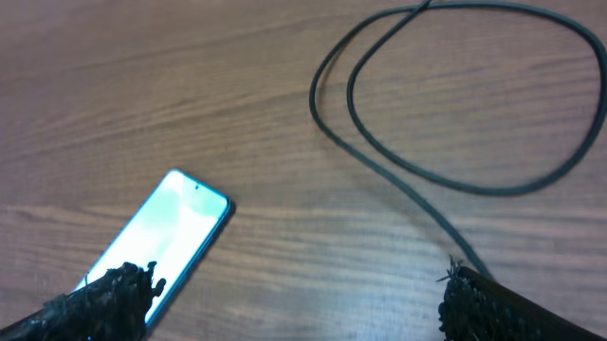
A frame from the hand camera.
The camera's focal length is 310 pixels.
1. Report the depth value at the surface at (401,222).
18.9 cm
2. Depth ordering question: the surface at (473,226) in front of the surface at (77,36) relative to the camera? Reply YES or NO.
YES
3. Looking at this photo, what's the depth of the surface at (303,242)?
20.1 cm
